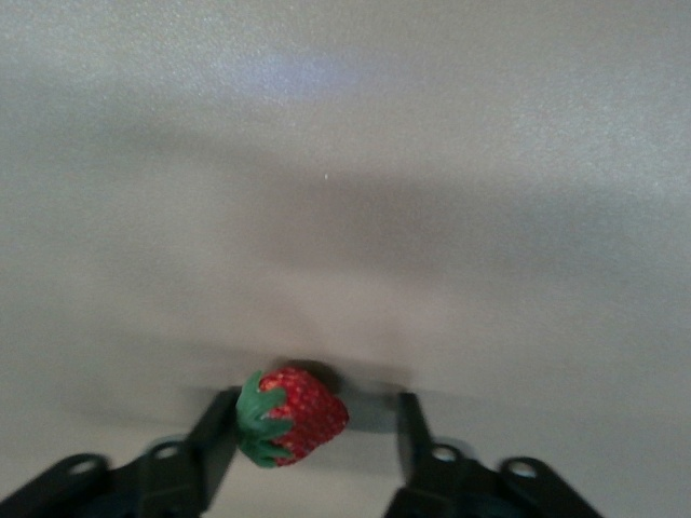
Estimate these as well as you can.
### how wide is the strawberry, more than 2 cm? (Y/N)
Y

### How far away from the viewer does the strawberry sit?
The camera is 12.7 cm from the strawberry.

